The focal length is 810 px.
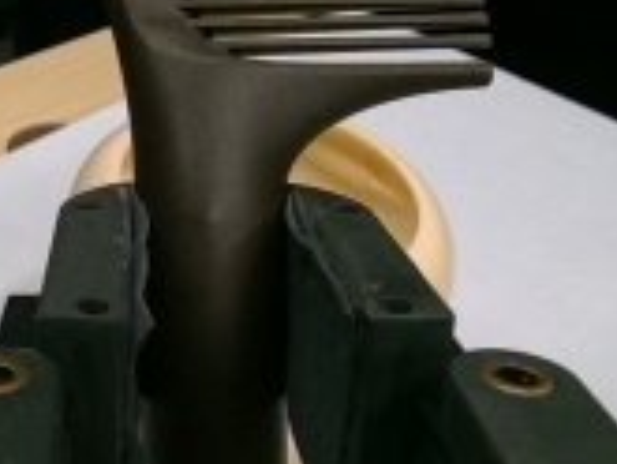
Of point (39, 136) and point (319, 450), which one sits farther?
point (39, 136)

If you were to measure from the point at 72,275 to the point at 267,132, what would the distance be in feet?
0.11

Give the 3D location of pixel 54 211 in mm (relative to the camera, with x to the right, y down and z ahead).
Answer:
(-110, -9, 337)

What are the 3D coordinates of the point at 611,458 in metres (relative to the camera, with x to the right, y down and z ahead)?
(0.023, 0.018, 0.068)

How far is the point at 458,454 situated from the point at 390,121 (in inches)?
15.38

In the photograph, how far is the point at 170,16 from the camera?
0.350 feet

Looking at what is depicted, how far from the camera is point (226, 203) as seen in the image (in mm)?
101

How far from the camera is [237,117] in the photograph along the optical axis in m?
0.10

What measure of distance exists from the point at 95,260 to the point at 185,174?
1.9 centimetres

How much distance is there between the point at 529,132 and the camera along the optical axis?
47.7 centimetres

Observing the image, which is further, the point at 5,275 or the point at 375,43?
the point at 5,275

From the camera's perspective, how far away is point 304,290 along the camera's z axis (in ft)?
0.32

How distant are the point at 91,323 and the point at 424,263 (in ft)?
0.45

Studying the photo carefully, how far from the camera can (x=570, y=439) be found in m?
0.07

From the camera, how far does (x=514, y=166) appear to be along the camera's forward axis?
44.6 centimetres

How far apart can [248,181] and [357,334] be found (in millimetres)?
30

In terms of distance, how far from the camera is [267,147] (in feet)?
0.34

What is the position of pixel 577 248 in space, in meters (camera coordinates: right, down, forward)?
(0.120, 0.008, 0.400)

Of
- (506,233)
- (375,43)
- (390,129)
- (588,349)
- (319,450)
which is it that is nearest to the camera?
(319,450)

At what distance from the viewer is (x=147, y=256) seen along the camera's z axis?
0.10 m

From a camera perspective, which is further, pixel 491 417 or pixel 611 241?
pixel 611 241

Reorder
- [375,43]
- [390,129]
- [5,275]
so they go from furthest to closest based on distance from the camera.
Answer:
[390,129] > [5,275] > [375,43]

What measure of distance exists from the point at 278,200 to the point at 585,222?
0.34 m
